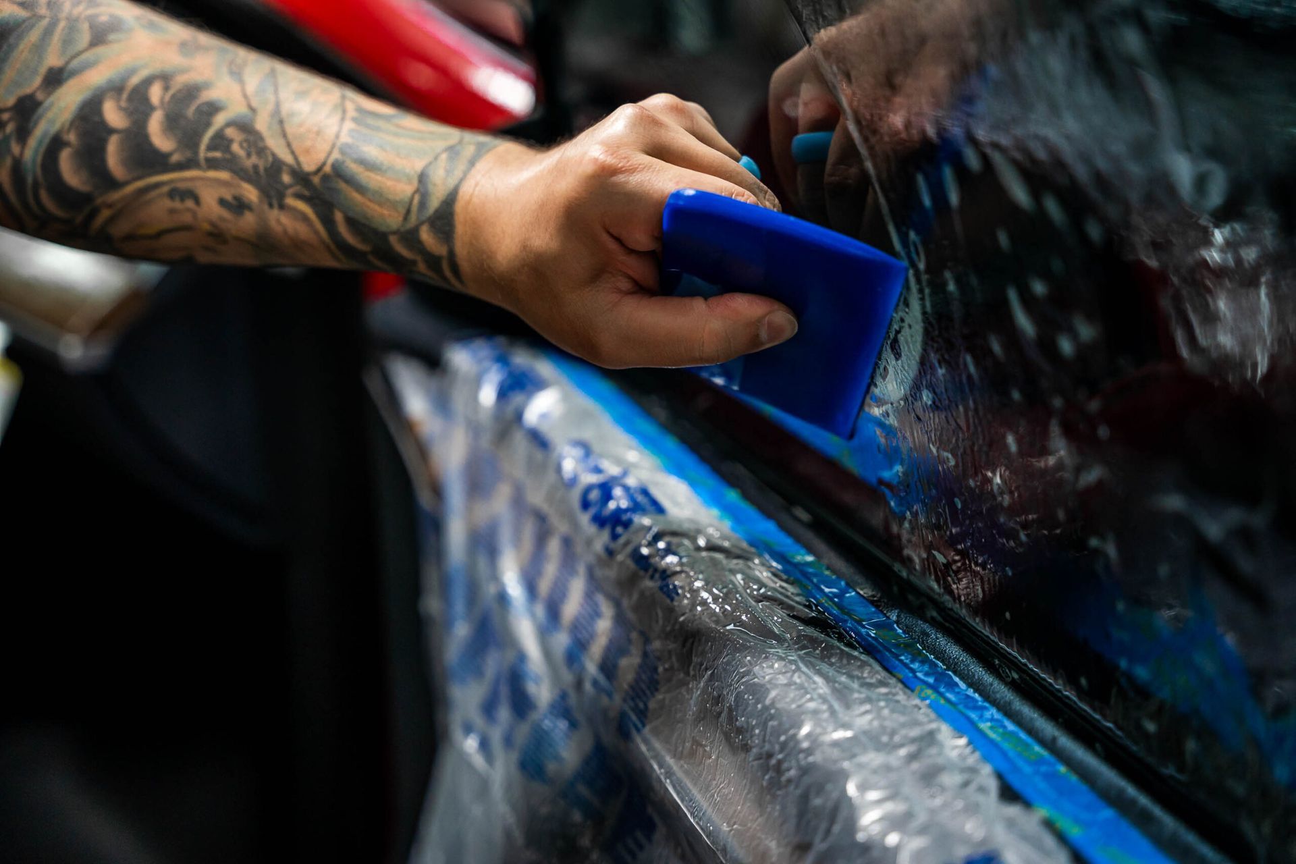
> Tell me the distance from the viewpoint to the blue plastic squeegee at <798, 280>. Use cm. Answer in a sentence.
Along the camera's viewing axis, the blue plastic squeegee at <798, 280> is 38 centimeters out.
> Give the depth of point <1099, 742> relative to the camera. Use cm. Answer in a sentence.
From the lens, point <1099, 742> is about 36 centimeters away.
> Does the camera see point <910, 3> from a shorter distance than point <1290, 689>? (Y/N)
N
> the depth at point <920, 154> in cm? Answer in a sentence.
From where the picture was taken, point <920, 154> is about 37 centimeters away.
> Judging from the image, how far is point <920, 154> from the blue plastic squeegee at <798, 280> in cm? Answer in a sentence.
The distance of point <920, 154> from the blue plastic squeegee at <798, 280> is about 6 centimeters.
